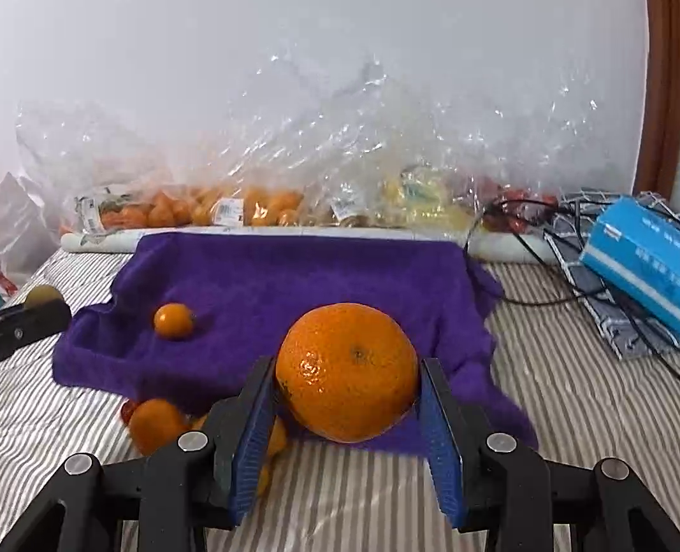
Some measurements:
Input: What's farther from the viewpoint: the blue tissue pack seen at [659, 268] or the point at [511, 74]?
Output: the point at [511, 74]
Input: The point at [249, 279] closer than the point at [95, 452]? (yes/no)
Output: no
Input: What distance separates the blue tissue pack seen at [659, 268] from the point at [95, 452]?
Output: approx. 49.4 cm
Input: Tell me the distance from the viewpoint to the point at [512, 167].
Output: approx. 42.5 cm
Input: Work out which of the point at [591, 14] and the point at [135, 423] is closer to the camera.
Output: the point at [135, 423]
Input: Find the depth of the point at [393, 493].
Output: approx. 21.1 cm
